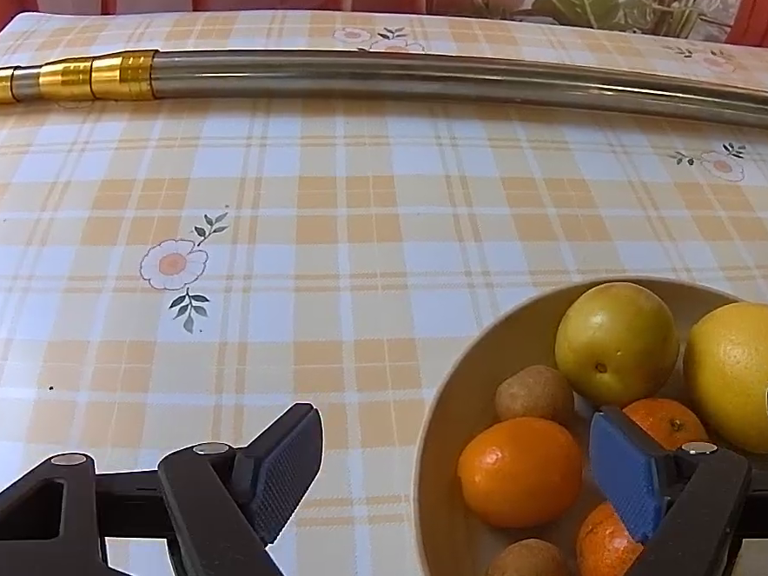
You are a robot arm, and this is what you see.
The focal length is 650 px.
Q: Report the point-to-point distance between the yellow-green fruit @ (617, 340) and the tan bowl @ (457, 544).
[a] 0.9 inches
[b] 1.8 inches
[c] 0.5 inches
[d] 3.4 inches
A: d
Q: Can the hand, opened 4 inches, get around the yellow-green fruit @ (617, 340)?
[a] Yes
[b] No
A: a
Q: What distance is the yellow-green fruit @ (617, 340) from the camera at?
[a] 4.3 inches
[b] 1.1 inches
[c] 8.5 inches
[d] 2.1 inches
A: c
